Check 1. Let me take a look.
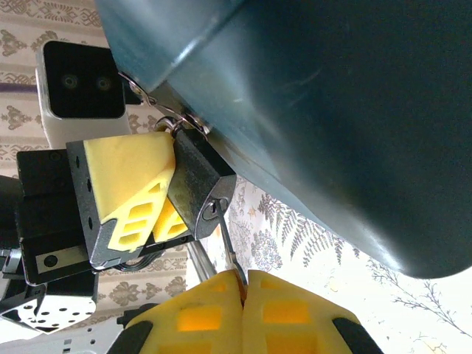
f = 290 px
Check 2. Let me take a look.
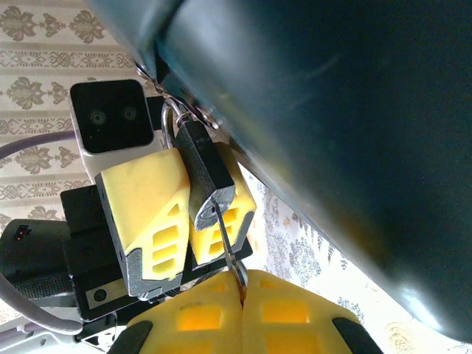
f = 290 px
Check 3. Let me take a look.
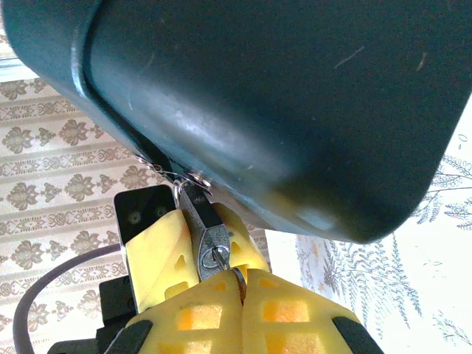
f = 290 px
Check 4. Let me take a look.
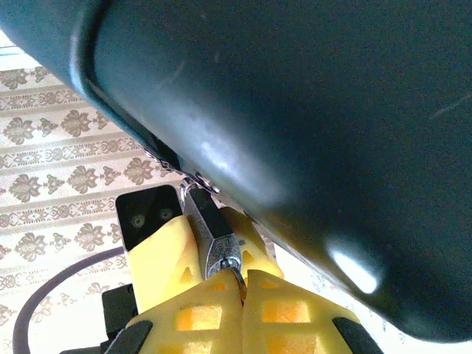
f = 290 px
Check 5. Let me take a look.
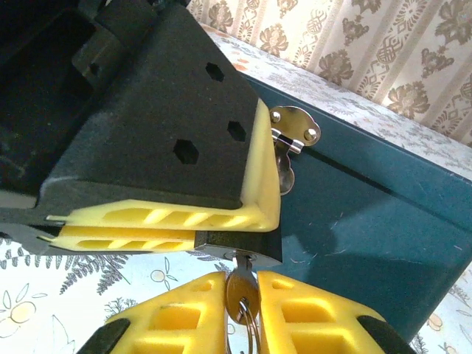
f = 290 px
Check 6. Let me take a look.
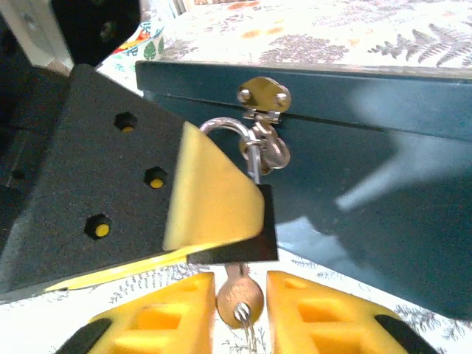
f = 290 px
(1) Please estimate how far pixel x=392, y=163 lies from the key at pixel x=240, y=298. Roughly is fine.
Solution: About 7 cm.
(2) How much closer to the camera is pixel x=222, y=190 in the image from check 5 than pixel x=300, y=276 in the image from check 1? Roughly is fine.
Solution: 18 cm.
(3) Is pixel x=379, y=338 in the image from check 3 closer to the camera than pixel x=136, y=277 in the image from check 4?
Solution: No.
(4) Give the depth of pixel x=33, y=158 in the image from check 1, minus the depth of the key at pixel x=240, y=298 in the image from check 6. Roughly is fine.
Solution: 5 cm.
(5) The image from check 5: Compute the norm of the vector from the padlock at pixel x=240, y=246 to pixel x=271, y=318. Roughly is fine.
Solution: About 3 cm.
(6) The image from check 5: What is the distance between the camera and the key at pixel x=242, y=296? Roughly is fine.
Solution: About 8 cm.
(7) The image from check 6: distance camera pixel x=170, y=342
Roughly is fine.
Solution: About 6 cm.
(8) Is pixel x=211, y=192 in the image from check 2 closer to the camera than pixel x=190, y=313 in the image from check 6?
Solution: No.
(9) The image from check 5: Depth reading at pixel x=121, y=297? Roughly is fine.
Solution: About 16 cm.
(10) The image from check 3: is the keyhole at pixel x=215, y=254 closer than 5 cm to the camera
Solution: No.
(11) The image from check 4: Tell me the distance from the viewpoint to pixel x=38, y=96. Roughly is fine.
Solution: About 71 cm.
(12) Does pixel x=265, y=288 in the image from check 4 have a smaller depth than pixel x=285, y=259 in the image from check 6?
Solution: Yes.
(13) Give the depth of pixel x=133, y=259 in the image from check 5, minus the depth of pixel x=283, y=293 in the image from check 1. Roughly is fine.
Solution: 10 cm.
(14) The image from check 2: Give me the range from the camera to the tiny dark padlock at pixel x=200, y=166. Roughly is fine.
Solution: About 9 cm.
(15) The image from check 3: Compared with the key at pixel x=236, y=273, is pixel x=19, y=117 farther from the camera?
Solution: Yes.
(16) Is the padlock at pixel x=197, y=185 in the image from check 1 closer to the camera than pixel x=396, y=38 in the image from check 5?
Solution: Yes.
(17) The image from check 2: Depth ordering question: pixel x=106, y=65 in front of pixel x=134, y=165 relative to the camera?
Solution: No.
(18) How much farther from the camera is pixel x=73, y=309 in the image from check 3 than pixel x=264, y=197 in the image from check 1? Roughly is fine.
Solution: 36 cm.
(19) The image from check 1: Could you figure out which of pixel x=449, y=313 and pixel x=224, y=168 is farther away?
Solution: Pixel x=449, y=313.
